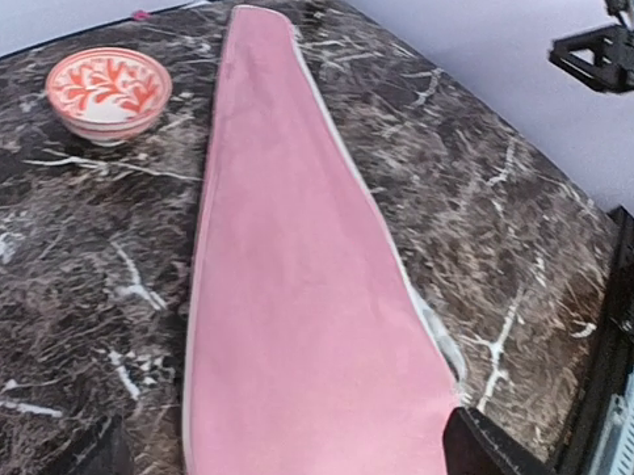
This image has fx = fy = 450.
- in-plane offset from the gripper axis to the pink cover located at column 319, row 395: right 2.6 centimeters, down 17.4 centimeters
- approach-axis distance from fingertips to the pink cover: 16.7 centimeters
